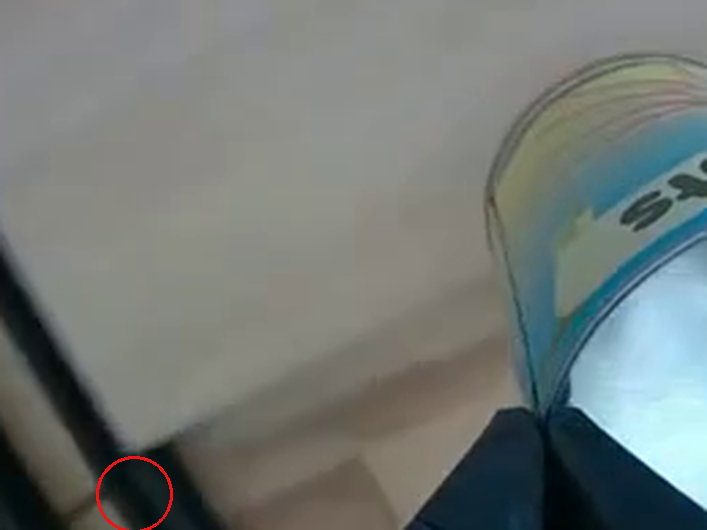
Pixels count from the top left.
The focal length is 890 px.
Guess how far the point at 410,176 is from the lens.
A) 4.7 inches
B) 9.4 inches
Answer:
B
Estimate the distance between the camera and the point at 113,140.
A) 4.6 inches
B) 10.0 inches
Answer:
B
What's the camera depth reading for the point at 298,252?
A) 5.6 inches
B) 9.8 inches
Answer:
B
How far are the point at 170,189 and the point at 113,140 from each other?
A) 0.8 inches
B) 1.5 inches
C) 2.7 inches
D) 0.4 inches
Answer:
A
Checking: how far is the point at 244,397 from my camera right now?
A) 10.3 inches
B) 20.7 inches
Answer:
A
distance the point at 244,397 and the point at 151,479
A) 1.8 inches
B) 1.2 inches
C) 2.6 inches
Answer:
C
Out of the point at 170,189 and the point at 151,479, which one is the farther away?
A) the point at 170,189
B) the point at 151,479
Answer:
B
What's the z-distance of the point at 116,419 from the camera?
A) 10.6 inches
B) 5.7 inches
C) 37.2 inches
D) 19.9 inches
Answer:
A
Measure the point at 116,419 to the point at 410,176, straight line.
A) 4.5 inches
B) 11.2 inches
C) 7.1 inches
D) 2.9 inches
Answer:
A
